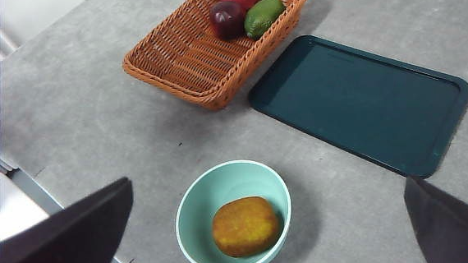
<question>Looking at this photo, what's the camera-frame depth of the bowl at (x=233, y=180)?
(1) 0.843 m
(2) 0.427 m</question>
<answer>2</answer>
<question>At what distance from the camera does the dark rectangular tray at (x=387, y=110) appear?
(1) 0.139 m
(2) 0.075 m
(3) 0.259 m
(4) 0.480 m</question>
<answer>4</answer>
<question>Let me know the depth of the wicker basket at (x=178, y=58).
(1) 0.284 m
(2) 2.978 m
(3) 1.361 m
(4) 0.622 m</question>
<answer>4</answer>
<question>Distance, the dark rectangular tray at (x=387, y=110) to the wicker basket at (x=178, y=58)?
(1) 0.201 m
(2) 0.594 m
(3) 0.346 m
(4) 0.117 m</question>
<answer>3</answer>
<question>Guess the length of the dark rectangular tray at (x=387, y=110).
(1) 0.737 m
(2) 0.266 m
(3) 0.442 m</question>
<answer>2</answer>
